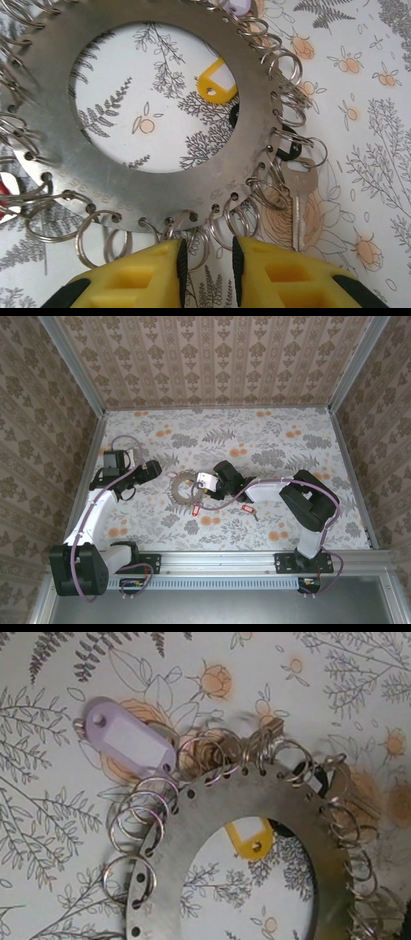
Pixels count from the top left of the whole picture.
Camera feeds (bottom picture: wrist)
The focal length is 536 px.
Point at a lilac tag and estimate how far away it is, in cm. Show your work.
Location: (128, 738)
Edges: (83, 711), (172, 770)
Size in the image = √((172 − 83)² + (770 − 711)²) = 107 px
True size ≈ 5.1 cm
Depth = focal length × true size ÷ size in the image = 536 × 5.1 ÷ 107 = 25.5 cm
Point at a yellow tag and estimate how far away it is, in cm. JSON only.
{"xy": [251, 841], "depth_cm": 26.7}
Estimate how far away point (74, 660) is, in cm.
23.7
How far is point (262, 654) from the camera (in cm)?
29.0
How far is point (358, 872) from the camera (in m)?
0.302
